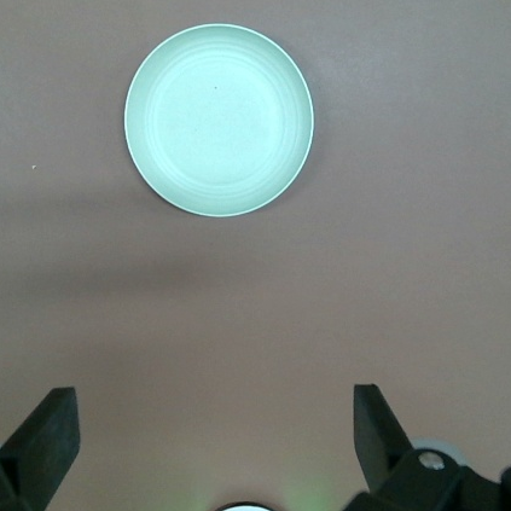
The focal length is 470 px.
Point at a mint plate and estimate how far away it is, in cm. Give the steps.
Pixel: (219, 120)
Opposite edges: (218, 24), (218, 216)
Apparent size = 216 − 24 = 192 px
Real size ≈ 22.7 cm
Depth = focal length × real size ÷ apparent size = 470 × 22.7 ÷ 192 = 55.6 cm
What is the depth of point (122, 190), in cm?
59.4
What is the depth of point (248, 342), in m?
0.640
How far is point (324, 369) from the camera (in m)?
0.649
